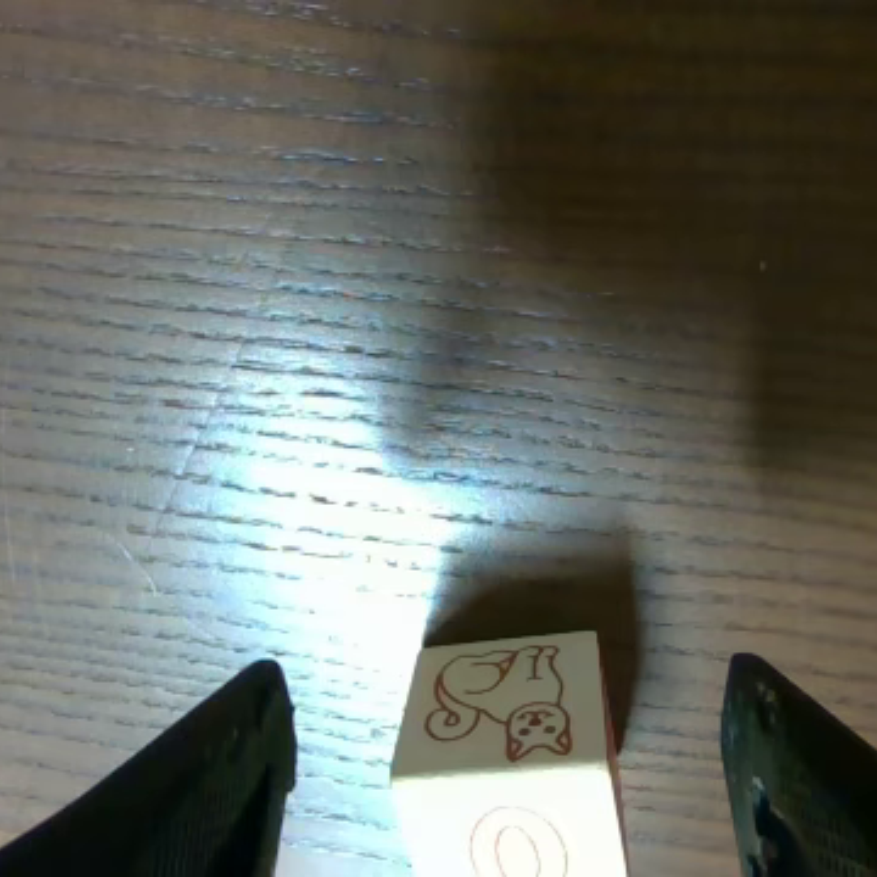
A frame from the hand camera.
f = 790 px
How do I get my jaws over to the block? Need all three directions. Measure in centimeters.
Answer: right: 0.2 cm; down: 1.2 cm; forward: 0.5 cm
